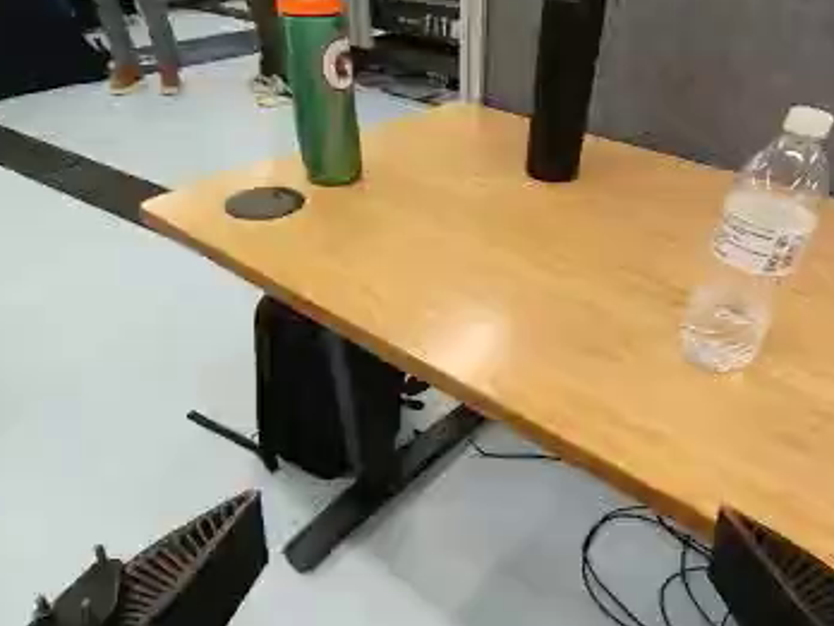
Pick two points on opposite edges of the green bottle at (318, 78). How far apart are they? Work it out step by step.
Actual size ≈ 7.2 cm
Opposite edges: (287, 83), (351, 73)
Size in the image = √((351 - 287)² + (83 - 73)²) = 65 px
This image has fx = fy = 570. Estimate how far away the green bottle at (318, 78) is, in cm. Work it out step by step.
Depth = focal length × actual size / size in the image = 570 × 7.2 / 65 = 63.1 cm
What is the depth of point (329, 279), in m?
0.552
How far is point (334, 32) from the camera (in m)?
0.614
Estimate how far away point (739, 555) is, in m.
0.165
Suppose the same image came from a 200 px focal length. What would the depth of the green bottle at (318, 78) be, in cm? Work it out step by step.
Depth = focal length × actual size / size in the image = 200 × 7.2 / 65 = 22.2 cm
